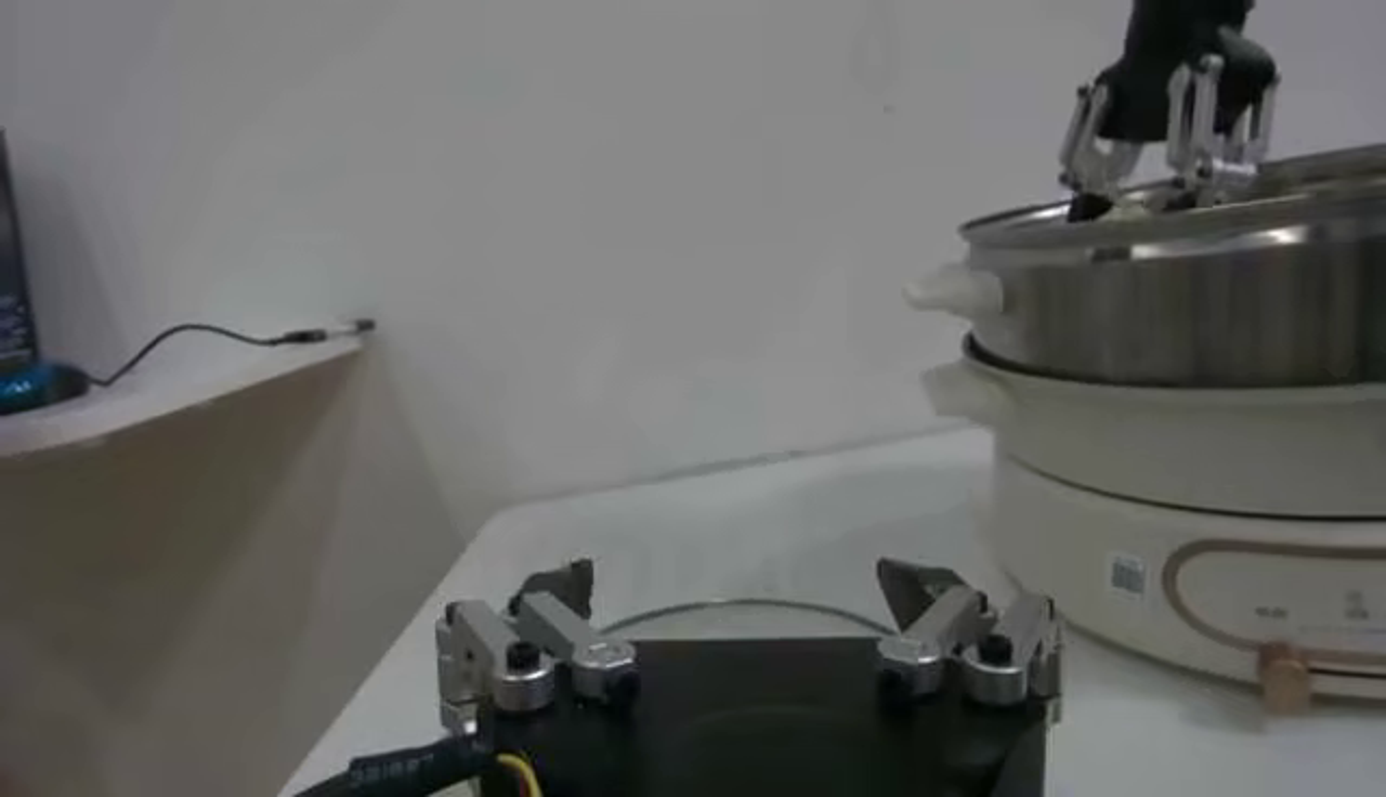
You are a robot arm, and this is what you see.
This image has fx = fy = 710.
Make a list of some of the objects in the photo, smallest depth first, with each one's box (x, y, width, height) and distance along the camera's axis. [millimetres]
1. stainless steel steamer pot: [907, 145, 479, 243]; 261 mm
2. white electric cooker: [907, 147, 479, 563]; 294 mm
3. black electronic device: [0, 130, 91, 286]; 488 mm

